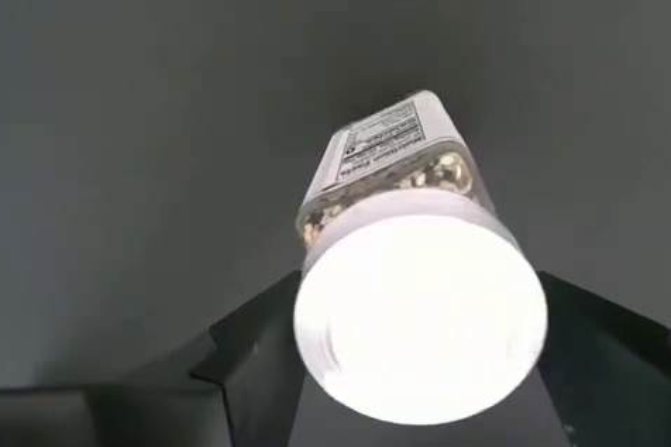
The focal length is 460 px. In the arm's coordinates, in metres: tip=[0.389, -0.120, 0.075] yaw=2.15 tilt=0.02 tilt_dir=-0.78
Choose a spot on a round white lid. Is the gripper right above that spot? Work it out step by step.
Round white lid: pixel (420, 313)
Where the gripper would land: (417, 289)
Error right in the picture: about -0.002 m
Error up in the picture: about 0.012 m, after correcting for the viewing angle (in raw pixels, the point is below the landing spot)
Picture right, in the arm's axes = (cos(yaw), sin(yaw)) = (cos(2.15), sin(2.15)) = (-0.547, 0.837)
Picture up, in the arm's axes = (-sin(yaw), cos(yaw)) = (-0.837, -0.547)
Move = error right * picture right + error up * picture up = -0.002 * (-0.547, 0.837) + 0.012 * (-0.837, -0.547) = (-0.009, -0.008) m
Goal = tip + move = (0.389, -0.120) + (-0.009, -0.008) = (0.380, -0.128) m
Length of the move = sqrt((-0.009)^2 + (-0.008)^2) = 0.012 m
Lined up (within 0.02 m)? 0.012 < 0.02, so yes
